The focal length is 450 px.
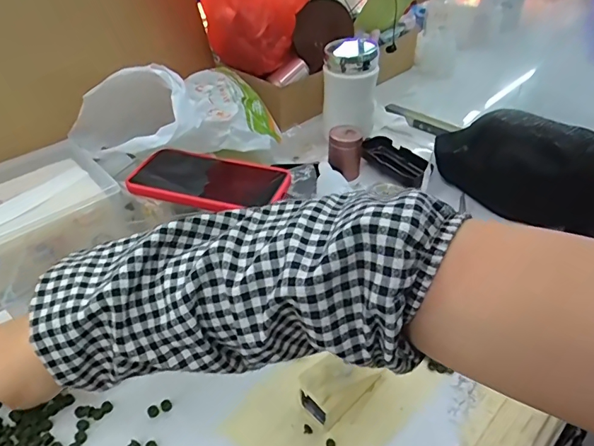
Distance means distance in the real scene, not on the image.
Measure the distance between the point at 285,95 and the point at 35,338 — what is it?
508 mm

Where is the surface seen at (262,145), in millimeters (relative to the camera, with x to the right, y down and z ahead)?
(-44, -99, 580)

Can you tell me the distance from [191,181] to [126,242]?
23.8 centimetres

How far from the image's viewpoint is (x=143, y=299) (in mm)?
289

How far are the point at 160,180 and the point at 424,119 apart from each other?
437mm

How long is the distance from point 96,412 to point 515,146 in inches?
21.34

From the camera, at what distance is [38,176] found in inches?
19.96

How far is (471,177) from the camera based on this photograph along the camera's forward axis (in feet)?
1.917

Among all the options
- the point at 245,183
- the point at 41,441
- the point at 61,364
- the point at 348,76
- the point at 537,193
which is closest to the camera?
the point at 61,364

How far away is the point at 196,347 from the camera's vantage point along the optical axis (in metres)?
0.285

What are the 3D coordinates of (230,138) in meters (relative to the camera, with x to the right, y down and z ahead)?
(-0.082, -0.105, 0.562)

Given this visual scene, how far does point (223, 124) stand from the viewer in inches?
21.75

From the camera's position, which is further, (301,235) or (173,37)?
(173,37)

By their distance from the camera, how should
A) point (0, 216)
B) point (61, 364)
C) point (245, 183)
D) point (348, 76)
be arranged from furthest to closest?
1. point (245, 183)
2. point (348, 76)
3. point (0, 216)
4. point (61, 364)

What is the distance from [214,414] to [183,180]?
280 millimetres

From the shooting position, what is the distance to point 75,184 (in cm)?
49.1

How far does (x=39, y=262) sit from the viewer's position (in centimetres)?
45.7

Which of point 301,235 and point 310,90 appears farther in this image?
point 310,90

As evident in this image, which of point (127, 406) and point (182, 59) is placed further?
point (182, 59)

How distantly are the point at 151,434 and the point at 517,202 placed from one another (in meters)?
0.472

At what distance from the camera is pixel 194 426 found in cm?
37.0

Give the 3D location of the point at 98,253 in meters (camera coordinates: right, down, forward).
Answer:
(-0.141, 0.022, 0.322)

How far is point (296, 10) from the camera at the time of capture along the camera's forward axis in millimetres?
646
